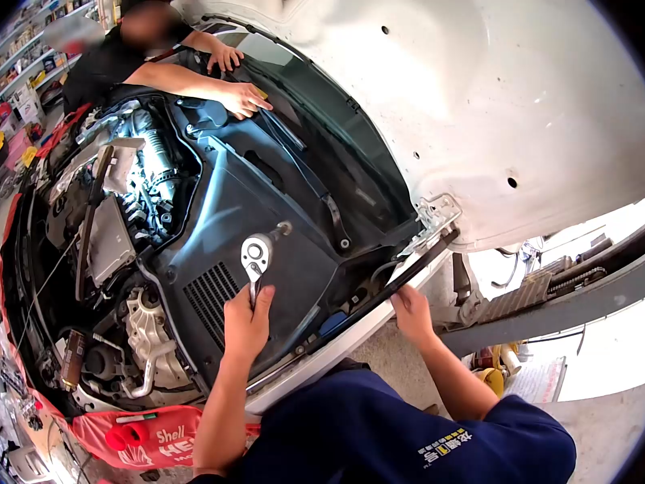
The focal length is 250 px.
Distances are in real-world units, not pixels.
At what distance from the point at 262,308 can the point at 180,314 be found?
11.43 inches

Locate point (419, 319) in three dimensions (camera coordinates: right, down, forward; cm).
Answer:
(17.5, 13.6, 40.4)

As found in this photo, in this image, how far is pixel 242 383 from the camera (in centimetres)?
30.7

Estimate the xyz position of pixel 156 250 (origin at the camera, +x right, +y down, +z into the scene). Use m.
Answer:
(-0.395, 0.016, 0.496)

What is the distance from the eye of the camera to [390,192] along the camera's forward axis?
0.726m

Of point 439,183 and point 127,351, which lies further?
point 127,351

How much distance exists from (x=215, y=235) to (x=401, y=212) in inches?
20.56

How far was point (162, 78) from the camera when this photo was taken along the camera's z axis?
53.7 centimetres

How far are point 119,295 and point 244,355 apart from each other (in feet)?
1.441

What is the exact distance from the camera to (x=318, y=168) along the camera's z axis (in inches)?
46.47

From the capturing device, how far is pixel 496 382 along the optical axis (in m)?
1.447

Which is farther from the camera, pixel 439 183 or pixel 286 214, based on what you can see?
pixel 286 214

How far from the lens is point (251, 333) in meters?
0.311

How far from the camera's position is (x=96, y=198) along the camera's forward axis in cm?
44.3

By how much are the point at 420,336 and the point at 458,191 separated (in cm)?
25.5

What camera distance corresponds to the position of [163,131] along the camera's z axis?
27.59 inches

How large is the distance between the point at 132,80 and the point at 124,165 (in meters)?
0.386

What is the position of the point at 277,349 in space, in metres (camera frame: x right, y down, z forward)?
(-0.099, 0.239, 0.510)

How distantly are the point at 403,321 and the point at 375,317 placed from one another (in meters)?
0.289

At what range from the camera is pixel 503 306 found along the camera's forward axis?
123.5 centimetres
